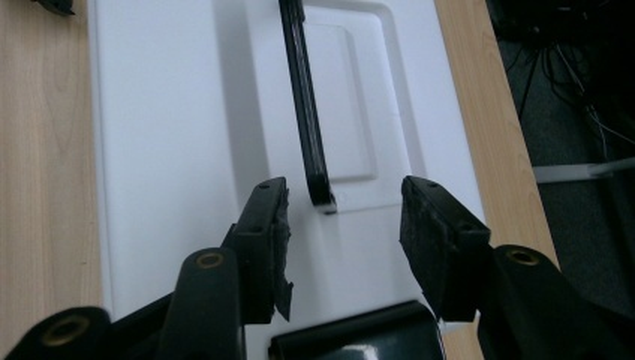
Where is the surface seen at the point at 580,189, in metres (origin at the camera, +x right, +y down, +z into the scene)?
(1.114, 0.037, 1.358)

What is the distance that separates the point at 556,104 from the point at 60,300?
5.759 ft

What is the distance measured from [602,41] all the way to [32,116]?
212.6cm

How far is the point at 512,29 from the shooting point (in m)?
1.340

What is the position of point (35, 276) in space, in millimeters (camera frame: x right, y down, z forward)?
(-188, 64, 216)

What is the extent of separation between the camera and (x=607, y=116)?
1.489 m

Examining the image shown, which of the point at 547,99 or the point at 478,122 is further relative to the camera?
the point at 547,99

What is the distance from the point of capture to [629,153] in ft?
4.868

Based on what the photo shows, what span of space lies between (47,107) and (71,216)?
3.27 inches

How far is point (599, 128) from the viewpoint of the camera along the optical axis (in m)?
1.460

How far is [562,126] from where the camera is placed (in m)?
1.393

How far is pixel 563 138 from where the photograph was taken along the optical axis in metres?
1.382

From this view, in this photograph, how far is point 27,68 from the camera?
236mm

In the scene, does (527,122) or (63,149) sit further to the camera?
(527,122)

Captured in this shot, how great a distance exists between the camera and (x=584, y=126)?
144.5 centimetres

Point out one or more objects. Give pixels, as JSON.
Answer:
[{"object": "black handle", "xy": [304, 105]}, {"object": "lid", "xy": [172, 113]}]

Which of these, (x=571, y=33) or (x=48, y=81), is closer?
(x=48, y=81)

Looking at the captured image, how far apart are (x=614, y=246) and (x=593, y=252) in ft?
0.455
